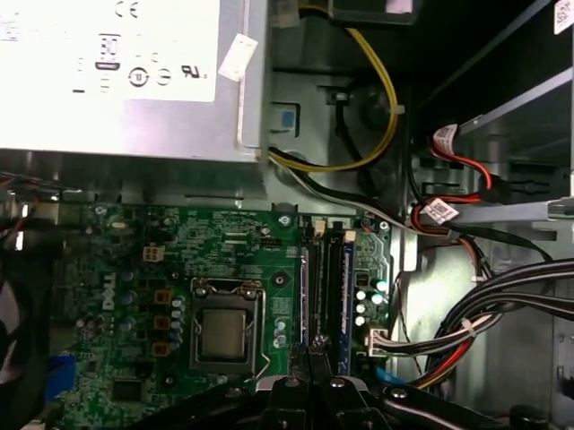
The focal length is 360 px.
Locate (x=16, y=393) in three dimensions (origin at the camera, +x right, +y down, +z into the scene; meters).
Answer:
(-0.140, 0.091, 0.183)

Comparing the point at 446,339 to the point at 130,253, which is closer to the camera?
the point at 446,339

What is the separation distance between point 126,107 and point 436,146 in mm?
173

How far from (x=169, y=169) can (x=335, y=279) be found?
14.9 centimetres

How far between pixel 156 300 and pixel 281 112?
0.541ft

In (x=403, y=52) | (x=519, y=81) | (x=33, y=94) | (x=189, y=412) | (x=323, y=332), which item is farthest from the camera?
(x=323, y=332)

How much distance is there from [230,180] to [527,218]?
0.127 metres

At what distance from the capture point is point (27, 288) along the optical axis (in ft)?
0.626

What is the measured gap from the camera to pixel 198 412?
0.091 meters

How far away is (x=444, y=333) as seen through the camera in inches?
8.59

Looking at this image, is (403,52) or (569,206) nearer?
(569,206)

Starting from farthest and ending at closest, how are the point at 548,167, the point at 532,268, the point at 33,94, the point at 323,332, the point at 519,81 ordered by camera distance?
the point at 548,167 > the point at 323,332 > the point at 532,268 > the point at 519,81 > the point at 33,94

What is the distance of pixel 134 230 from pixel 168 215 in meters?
0.026

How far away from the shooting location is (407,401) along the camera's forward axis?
0.324 feet

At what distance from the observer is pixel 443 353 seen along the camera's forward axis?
212 millimetres

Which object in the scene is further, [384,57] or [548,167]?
[548,167]

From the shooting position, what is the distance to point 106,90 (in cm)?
11.6

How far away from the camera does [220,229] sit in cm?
25.7

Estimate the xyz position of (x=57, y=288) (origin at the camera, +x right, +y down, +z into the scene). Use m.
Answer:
(-0.163, 0.049, 0.252)

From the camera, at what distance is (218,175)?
5.91 inches

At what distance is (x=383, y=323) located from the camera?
25.5 centimetres

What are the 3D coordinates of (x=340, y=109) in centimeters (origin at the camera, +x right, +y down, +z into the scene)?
(4.2, -8.4, 27.2)

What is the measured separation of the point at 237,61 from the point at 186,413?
0.106m
